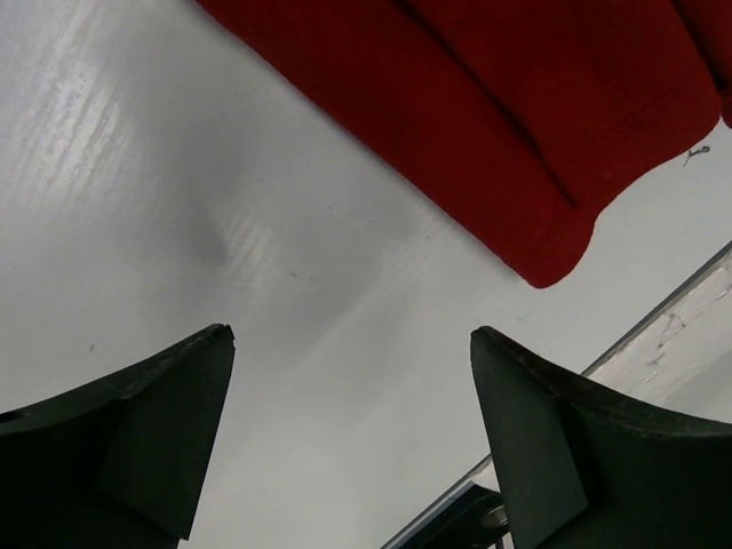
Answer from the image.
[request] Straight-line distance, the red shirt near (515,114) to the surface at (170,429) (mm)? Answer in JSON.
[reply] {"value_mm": 141}
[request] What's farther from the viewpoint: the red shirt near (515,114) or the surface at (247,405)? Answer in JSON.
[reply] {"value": "surface at (247,405)"}
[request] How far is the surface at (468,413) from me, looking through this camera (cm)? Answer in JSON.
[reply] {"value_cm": 26.0}
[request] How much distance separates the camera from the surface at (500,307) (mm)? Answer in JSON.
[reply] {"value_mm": 216}
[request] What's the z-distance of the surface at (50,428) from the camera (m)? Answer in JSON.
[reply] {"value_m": 0.066}
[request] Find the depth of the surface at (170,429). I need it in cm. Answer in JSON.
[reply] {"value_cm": 10.3}
